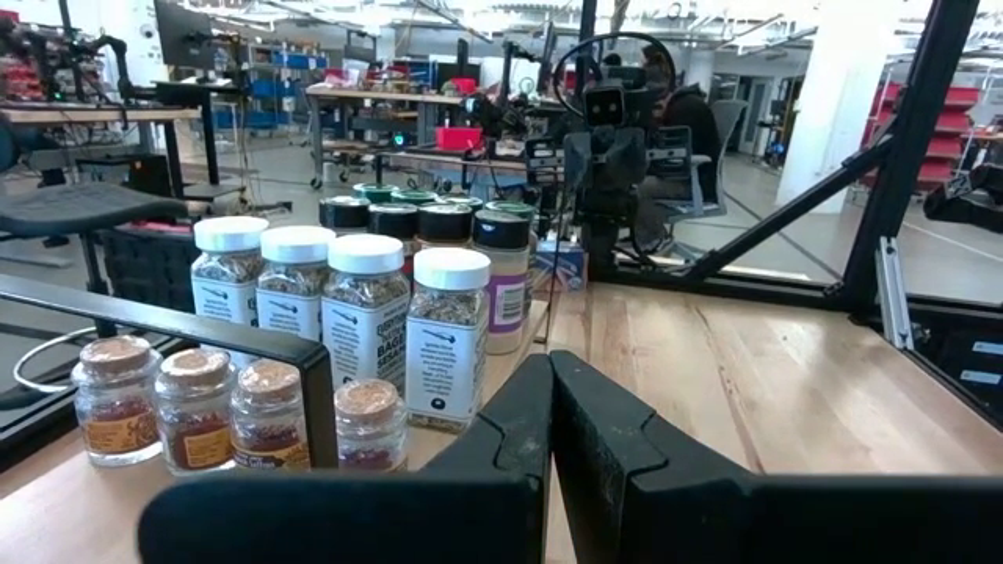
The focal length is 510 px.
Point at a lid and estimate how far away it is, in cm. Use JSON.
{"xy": [450, 268], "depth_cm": 28.3}
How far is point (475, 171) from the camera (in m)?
2.008
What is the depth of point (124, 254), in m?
1.748
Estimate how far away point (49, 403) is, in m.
0.354
